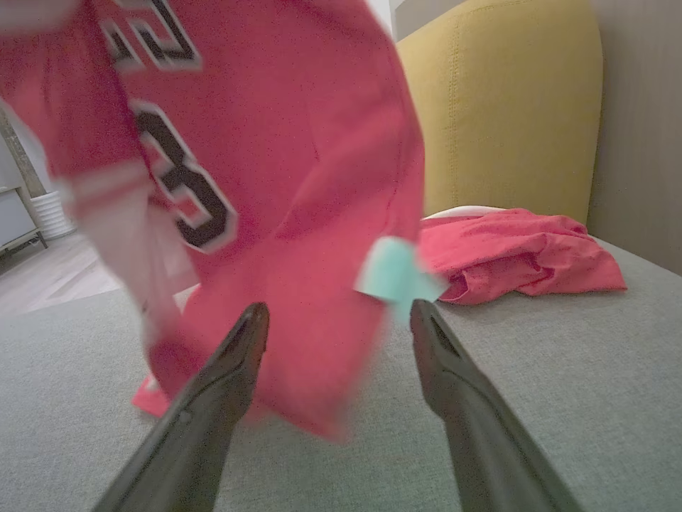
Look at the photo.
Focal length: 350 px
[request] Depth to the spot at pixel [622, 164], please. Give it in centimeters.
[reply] 62.6 cm.
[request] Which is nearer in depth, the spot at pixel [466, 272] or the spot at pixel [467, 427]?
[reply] The spot at pixel [467, 427].
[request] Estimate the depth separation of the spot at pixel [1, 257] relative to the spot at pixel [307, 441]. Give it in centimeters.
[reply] 235.3 cm.
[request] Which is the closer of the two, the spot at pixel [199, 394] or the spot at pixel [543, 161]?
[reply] The spot at pixel [199, 394].
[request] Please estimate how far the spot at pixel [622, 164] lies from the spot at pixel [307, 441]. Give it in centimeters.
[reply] 72.1 cm.
